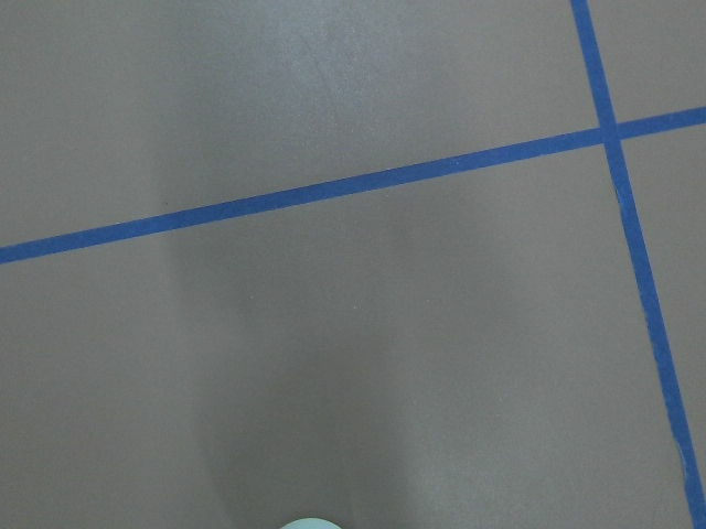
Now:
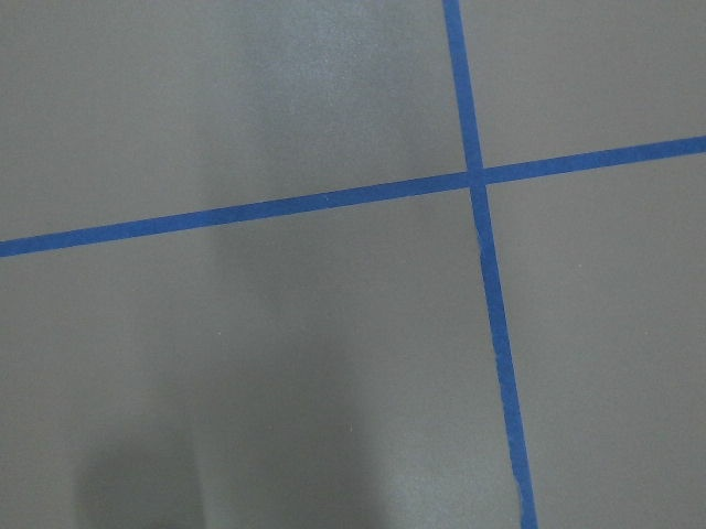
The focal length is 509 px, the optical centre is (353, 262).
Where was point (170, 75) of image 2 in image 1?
[284, 46]
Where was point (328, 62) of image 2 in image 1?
[447, 24]
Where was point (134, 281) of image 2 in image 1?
[260, 260]
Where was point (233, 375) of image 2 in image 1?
[372, 352]
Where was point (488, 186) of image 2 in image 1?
[623, 142]
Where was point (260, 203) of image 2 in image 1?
[388, 172]
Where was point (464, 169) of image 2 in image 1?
[597, 125]
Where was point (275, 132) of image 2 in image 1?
[398, 98]
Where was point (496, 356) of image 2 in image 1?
[646, 315]
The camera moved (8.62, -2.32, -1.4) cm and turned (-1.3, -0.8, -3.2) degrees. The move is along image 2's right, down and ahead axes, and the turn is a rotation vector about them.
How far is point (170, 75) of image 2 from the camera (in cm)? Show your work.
Match in image 1: (284, 46)
Lens distortion: small
With the camera's turn undone = (284, 46) rotated by (1.3, 0.8, 3.2) degrees = (303, 29)
Disparity in x = 303 - 170 = 133 px
Pixels from centre = 303 - 353 = -50 px
Depth = (focal length * move right - pixels from centre * move ahead) / disparity = (509 * 8.62 - (-50) * (-1.4)) / 133 = (4387.58 - 70) / 133 = 4317.58 / 133 = 32.5 cm
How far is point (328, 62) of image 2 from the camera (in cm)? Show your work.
Match in image 1: (447, 24)
Lens distortion: small
With the camera's turn undone = (447, 24) rotated by (1.3, 0.8, 3.2) degrees = (469, 15)
Disparity in x = 469 - 328 = 141 px
Pixels from centre = 469 - 353 = 116 px
Depth = (focal length * move right - pixels from centre * move ahead) / disparity = (509 * 8.62 - 116 * (-1.4)) / 141 = (4387.58 - (-162.4)) / 141 = 4549.98 / 141 = 32.3 cm
